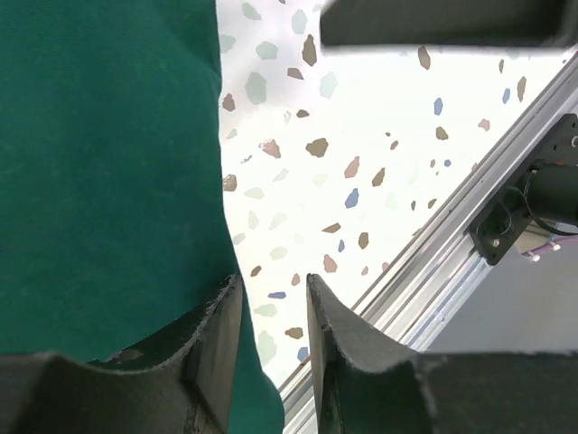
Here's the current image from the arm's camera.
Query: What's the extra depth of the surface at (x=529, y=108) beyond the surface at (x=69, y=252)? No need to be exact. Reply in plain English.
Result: Estimated 0.24 m.
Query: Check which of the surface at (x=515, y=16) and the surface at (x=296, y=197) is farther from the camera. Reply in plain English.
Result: The surface at (x=296, y=197) sits farther back.
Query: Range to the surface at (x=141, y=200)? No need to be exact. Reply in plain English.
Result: 0.15 m, roughly.
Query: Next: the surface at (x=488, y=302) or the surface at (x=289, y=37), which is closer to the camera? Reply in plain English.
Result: The surface at (x=289, y=37), by the look of it.
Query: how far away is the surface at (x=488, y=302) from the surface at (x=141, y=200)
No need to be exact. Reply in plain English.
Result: approx 0.43 m
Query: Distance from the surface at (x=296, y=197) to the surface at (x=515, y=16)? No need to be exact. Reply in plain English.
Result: Roughly 0.18 m.
